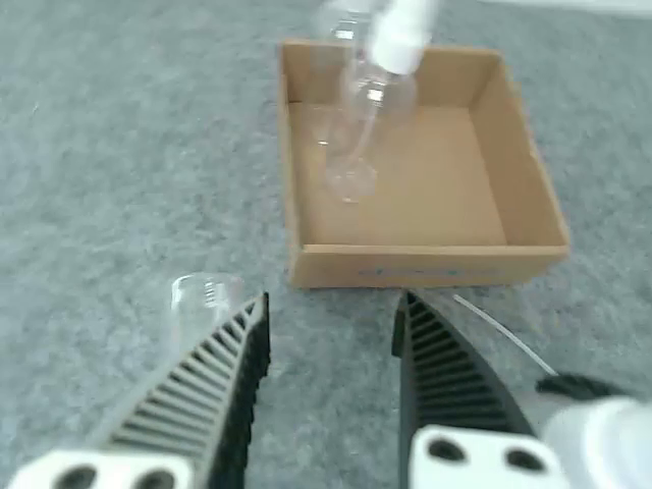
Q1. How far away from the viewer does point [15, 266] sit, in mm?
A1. 256 millimetres

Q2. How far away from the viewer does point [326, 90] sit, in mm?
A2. 318 millimetres

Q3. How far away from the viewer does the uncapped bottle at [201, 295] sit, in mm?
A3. 258 millimetres

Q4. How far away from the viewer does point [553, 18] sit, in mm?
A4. 404 millimetres

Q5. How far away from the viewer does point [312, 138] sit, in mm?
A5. 322 millimetres

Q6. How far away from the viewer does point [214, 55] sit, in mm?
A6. 338 millimetres

